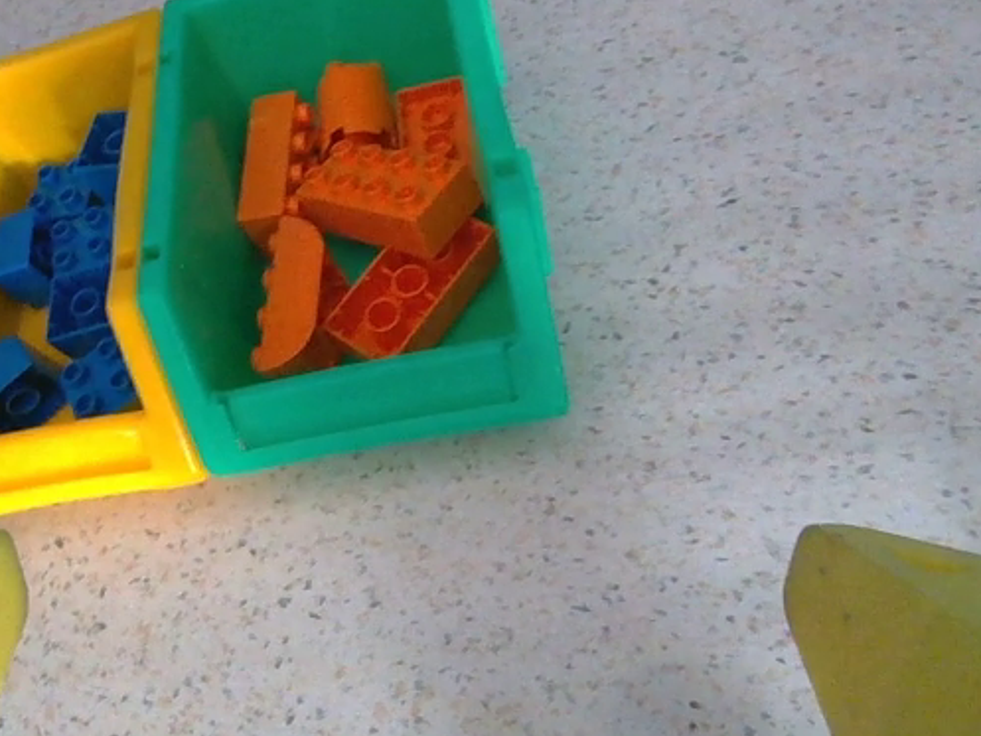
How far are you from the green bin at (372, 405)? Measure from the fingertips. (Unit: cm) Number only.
14.6
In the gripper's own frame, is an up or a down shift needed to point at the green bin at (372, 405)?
down
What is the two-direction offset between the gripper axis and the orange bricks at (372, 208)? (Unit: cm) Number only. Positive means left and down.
0.9, 2.4
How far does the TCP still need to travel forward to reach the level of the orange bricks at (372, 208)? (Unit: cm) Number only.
18.7
